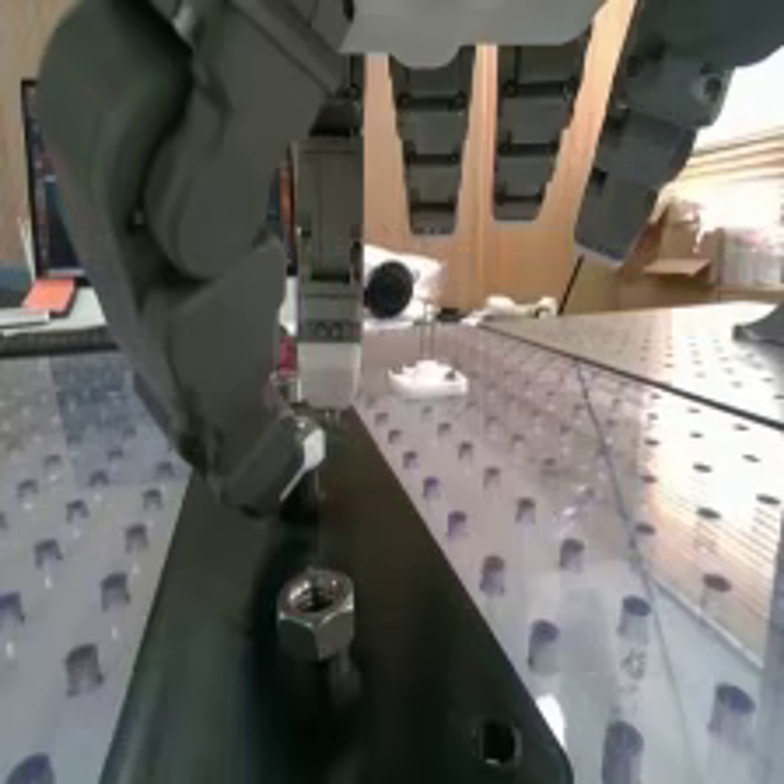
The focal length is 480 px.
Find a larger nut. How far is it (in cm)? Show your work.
Pixel: (313, 614)
Edge pixels: (278, 616), (351, 616)
Size in the image = 351 - 278 = 73 px
Real size ≈ 1.2 cm
Distance = focal length * real size / size in the image = 480 * 1.2 / 73 = 7.9 cm
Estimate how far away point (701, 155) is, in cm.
294.5
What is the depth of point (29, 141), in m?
0.984
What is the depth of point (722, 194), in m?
2.781
